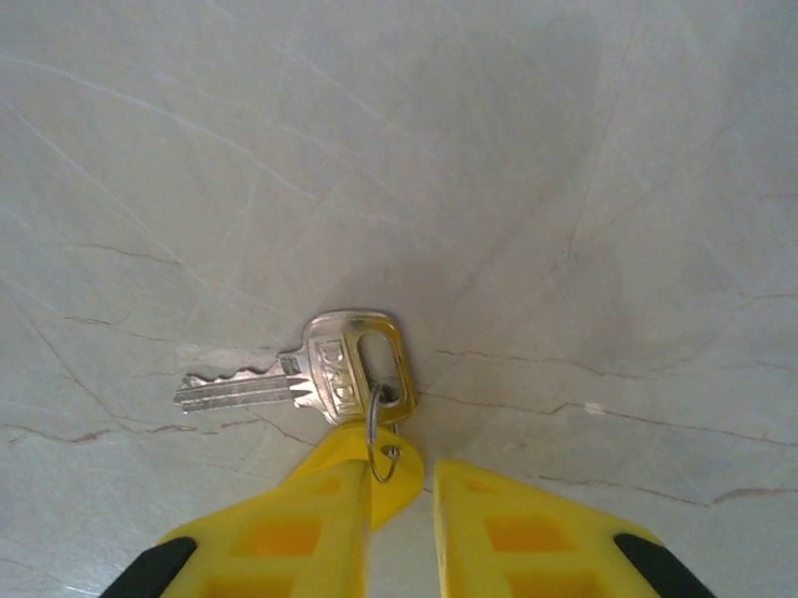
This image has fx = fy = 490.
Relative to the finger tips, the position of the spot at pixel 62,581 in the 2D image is lower.
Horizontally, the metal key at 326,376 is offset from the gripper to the left.
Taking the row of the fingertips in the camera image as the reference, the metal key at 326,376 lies above it.
